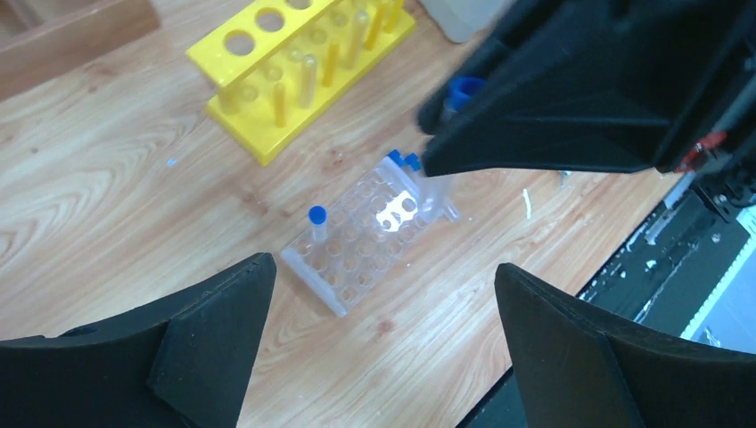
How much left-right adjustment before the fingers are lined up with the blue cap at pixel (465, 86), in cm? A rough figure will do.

Right 3 cm

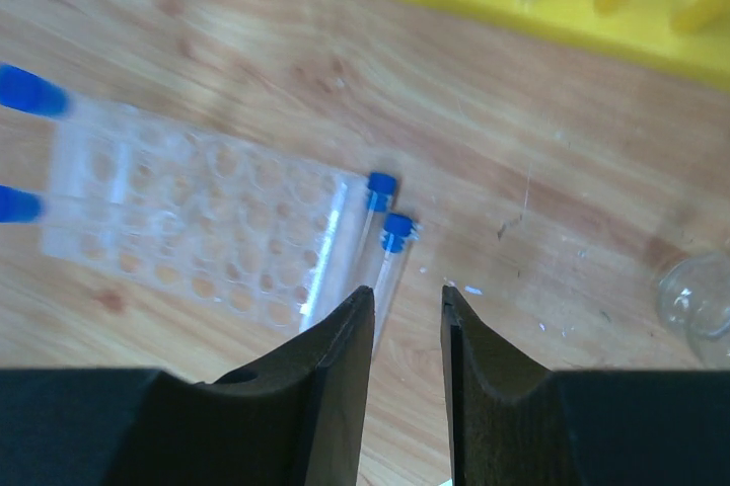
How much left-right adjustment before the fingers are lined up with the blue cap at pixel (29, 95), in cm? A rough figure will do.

Left 12 cm

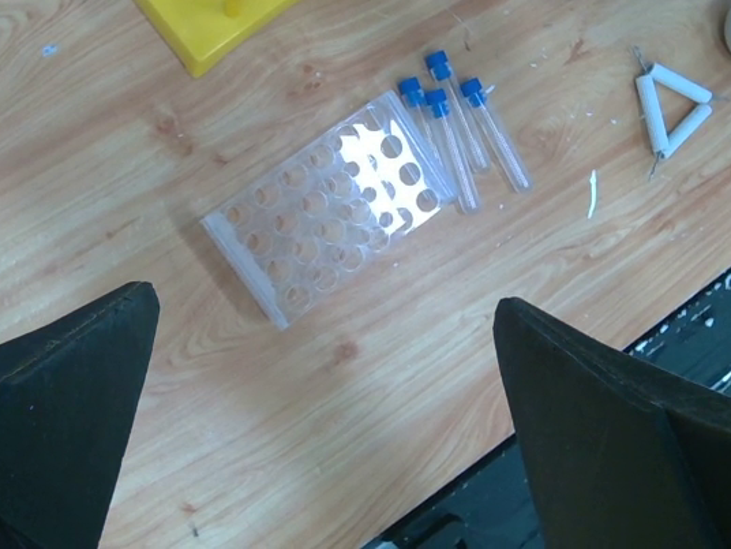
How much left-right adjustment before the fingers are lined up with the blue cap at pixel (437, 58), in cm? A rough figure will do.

Right 7 cm

